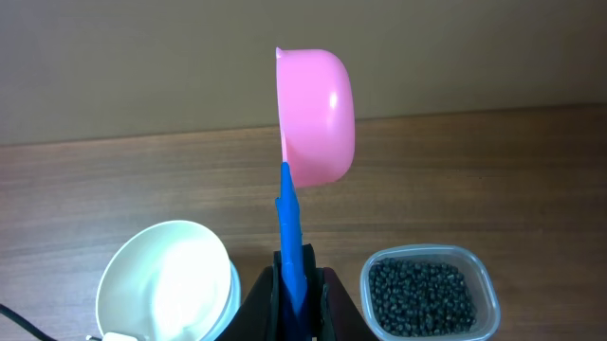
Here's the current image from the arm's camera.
What's the camera's distance to the spot at pixel [328, 39]? Give it in m. Return JSON.
Answer: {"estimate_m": 0.47}
Which is closer: the spot at pixel [14, 170], the spot at pixel [512, 56]? Return JSON.
Answer: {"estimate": "spot at pixel [512, 56]"}
Is the spot at pixel [277, 289] less than 0.1 metres away from where the picture was taken? Return JSON.
Answer: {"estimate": true}
What's the distance between the spot at pixel [277, 289] and the spot at pixel [512, 56]? Give it in m. Return JSON.
Answer: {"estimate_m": 0.61}
Need depth of the spot at pixel [96, 117] from the camera. Give it in m. Return JSON.
Answer: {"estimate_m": 0.60}
Give the 3D distance separating the spot at pixel [182, 161] and the spot at pixel [14, 170]. Give it in m. Return JSON.
Answer: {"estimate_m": 0.35}
Estimate the camera's range to the spot at pixel [304, 202]. Give it in m. Return JSON.
Answer: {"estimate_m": 0.54}
